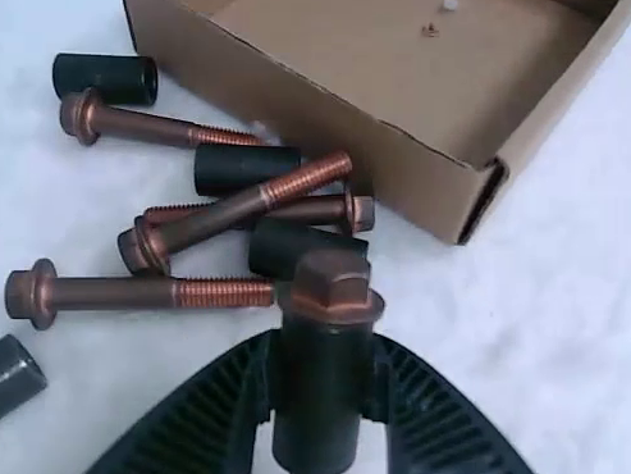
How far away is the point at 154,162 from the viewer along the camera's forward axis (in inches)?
8.64

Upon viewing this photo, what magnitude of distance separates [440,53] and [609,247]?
0.384 ft

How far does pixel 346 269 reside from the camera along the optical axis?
0.114 metres

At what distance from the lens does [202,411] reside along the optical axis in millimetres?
103

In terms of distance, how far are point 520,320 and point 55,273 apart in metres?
0.146

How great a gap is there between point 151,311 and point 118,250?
0.027 meters

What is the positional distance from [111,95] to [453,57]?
147 millimetres

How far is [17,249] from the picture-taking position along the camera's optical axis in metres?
0.195

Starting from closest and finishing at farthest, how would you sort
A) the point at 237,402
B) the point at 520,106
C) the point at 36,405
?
the point at 237,402, the point at 36,405, the point at 520,106

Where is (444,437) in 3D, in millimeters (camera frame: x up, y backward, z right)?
(-33, -93, 21)

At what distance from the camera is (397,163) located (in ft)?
0.623

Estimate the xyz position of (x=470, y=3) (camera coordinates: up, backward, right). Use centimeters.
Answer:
(11.5, -28.7, 7.7)

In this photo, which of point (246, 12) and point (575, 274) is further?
point (246, 12)

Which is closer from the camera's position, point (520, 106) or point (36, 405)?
point (36, 405)

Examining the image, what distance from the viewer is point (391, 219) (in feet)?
0.683

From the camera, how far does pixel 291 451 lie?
0.403 ft

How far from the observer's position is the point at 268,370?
12.0cm

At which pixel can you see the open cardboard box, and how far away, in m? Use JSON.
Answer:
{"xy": [370, 27], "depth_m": 0.273}
